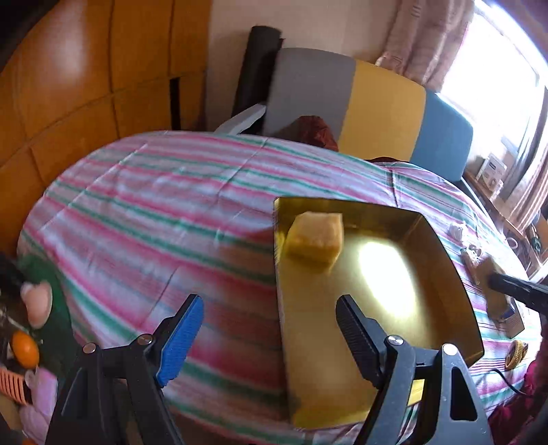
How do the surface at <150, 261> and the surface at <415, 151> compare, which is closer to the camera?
the surface at <150, 261>
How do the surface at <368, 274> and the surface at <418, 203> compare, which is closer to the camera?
the surface at <368, 274>
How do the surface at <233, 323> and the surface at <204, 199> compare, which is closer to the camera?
the surface at <233, 323>
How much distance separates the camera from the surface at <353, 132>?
approximately 85.1 cm
